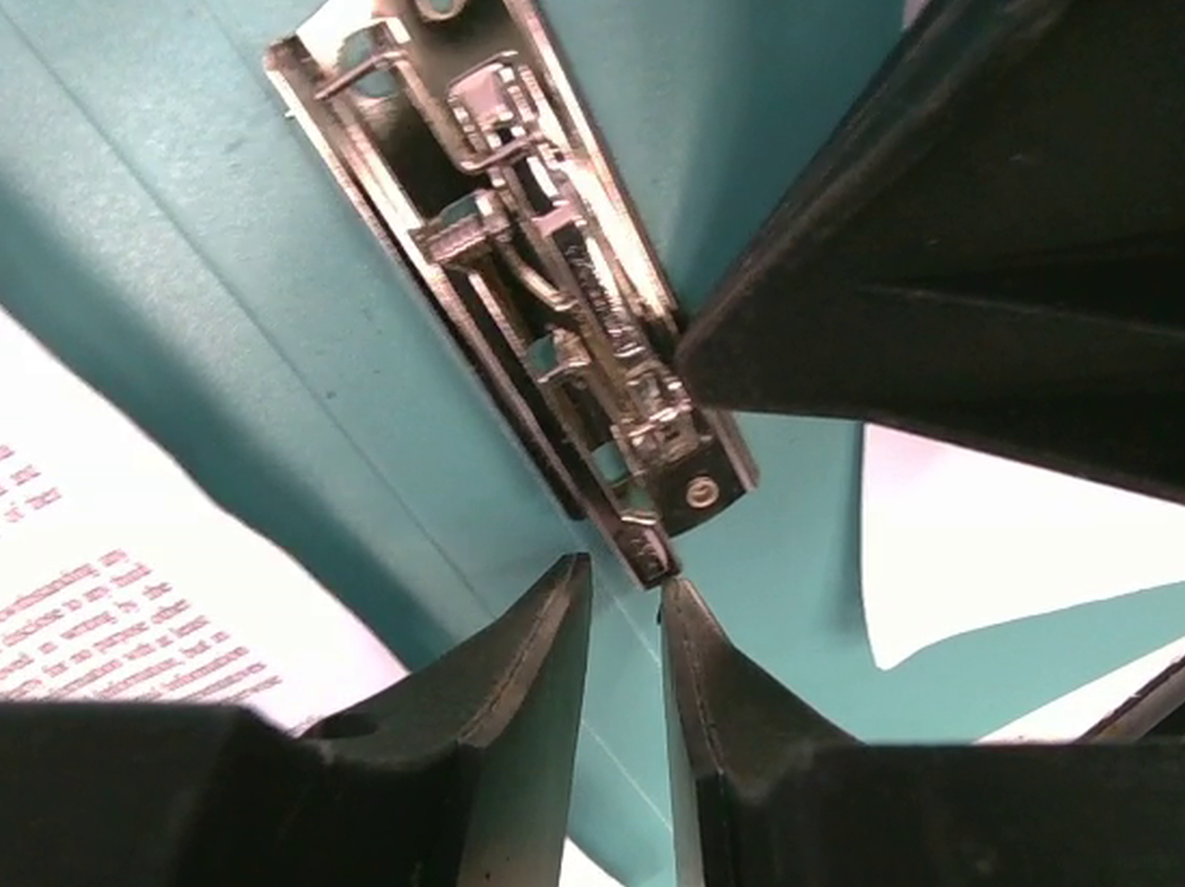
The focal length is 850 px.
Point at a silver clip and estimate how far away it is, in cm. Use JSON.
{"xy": [424, 83], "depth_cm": 10.8}
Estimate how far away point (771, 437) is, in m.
0.152
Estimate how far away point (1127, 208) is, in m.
0.085
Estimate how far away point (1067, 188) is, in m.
0.086
